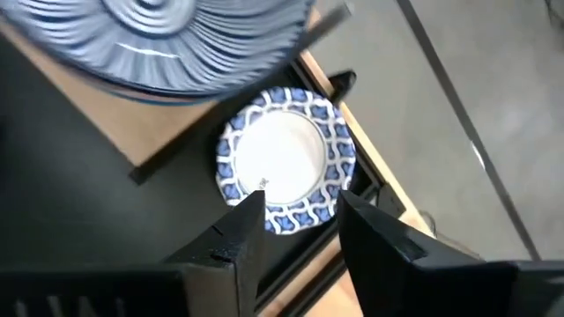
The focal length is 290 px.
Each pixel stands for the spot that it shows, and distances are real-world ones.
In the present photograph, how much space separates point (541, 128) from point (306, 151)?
2.312 m

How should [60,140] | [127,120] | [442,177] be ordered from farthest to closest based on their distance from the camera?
[442,177] → [60,140] → [127,120]

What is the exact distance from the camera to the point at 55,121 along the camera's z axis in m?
0.320

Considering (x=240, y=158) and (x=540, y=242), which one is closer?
(x=240, y=158)

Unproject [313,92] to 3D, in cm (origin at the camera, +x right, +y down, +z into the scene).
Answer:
(4.2, -8.3, 37.0)

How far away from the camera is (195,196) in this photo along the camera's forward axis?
0.374 m

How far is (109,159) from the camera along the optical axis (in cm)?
34.0

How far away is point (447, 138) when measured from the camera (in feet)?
5.456

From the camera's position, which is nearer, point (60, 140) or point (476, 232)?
point (60, 140)

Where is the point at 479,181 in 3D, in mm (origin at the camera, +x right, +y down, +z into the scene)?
(1239, 154, 1769)

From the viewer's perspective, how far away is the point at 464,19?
5.424 feet

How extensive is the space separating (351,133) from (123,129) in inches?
12.03

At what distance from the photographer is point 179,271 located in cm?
3.6

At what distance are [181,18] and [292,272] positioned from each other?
362 mm

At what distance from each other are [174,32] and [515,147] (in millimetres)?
2340

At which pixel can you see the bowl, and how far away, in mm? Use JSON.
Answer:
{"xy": [285, 158], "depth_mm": 408}

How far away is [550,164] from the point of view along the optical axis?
198.1 cm

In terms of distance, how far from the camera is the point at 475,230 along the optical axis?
1.777m
